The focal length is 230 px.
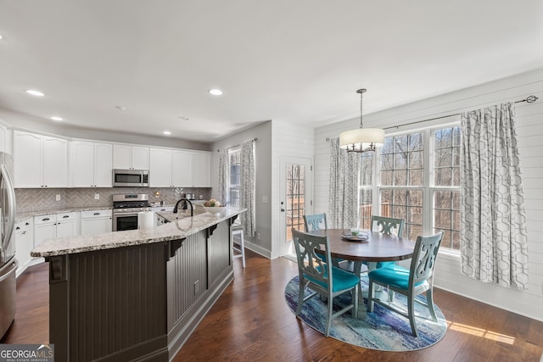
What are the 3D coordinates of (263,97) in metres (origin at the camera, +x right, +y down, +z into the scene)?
(-0.12, -1.20, 3.34)

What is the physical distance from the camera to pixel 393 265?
9.01 feet

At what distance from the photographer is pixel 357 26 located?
1840 mm

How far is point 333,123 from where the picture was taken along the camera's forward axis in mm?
4660

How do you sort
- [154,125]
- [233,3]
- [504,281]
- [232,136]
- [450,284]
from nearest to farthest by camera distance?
1. [233,3]
2. [504,281]
3. [450,284]
4. [154,125]
5. [232,136]

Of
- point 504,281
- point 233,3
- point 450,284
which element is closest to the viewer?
point 233,3

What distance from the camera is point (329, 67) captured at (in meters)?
2.48

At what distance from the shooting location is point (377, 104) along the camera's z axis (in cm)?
361

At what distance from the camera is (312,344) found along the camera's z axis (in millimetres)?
2078

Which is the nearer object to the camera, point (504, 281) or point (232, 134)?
point (504, 281)

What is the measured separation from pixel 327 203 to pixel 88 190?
5363 mm

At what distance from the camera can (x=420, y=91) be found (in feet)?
10.1

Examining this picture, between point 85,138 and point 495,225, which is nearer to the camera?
point 495,225

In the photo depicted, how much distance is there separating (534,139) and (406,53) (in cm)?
179

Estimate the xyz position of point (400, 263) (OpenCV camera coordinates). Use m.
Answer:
(2.00, 1.28, 3.61)

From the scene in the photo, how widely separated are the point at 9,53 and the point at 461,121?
197 inches

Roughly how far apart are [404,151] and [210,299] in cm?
354

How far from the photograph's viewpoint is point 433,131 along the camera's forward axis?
134 inches

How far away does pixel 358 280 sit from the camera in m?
2.46

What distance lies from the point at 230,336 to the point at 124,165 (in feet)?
15.9

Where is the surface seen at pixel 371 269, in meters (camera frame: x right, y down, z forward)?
(1.21, 1.07, 2.81)

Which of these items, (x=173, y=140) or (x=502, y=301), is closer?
(x=502, y=301)

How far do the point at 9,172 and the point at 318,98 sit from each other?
3619 millimetres
